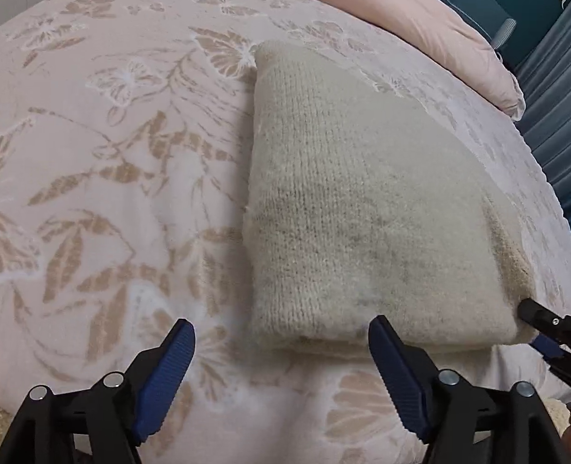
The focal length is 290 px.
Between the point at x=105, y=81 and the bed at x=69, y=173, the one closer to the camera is the bed at x=69, y=173.
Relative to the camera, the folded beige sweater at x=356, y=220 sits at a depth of 12 centimetres.
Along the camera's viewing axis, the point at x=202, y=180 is 18 centimetres out.
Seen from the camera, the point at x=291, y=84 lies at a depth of 17 centimetres.
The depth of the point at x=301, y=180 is 12 centimetres.
